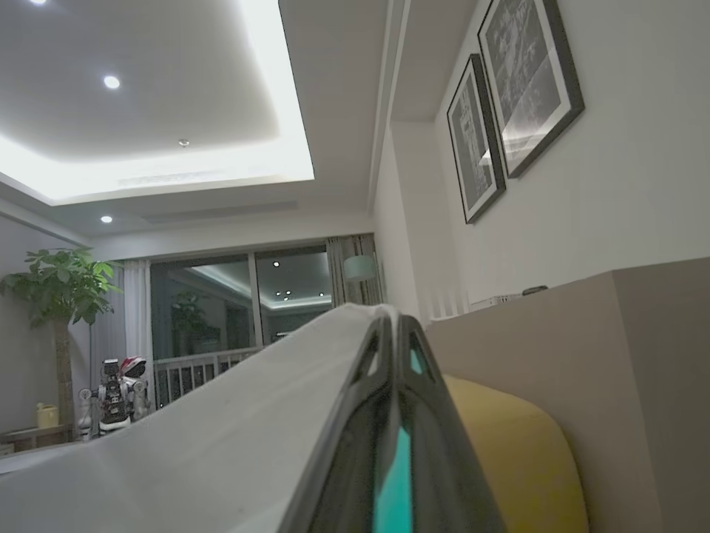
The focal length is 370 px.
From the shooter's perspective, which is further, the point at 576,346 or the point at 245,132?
the point at 245,132

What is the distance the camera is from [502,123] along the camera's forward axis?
1.324 meters

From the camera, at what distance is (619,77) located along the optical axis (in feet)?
2.598

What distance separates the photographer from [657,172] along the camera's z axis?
2.336 ft

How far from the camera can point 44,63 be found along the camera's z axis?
215.4cm

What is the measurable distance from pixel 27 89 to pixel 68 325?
79.22 inches

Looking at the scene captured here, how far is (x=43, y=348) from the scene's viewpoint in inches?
128.94

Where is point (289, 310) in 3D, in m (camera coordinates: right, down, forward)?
(-0.767, 0.526, 4.379)

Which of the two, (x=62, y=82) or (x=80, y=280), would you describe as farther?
(x=80, y=280)

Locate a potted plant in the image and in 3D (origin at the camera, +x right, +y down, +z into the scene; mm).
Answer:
(58,284), at (-2449, 156, 3188)

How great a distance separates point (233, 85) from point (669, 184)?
95.24 inches

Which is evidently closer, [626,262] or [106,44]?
[626,262]

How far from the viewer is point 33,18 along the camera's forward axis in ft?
6.160

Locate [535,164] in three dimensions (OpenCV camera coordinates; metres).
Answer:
(0.597, -0.339, 1.183)

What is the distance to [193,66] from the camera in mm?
2264

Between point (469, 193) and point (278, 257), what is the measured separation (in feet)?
10.415

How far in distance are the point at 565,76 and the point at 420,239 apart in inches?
49.69

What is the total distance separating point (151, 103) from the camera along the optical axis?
2.547m
